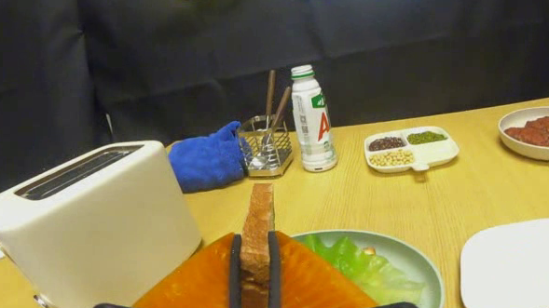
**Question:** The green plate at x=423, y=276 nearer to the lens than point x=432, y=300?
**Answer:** No.

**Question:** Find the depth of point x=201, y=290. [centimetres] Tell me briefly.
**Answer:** In camera coordinates, point x=201, y=290 has a depth of 9.7 centimeters.

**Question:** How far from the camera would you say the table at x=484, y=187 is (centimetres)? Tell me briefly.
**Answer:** The distance from the camera to the table at x=484, y=187 is 35.0 centimeters.

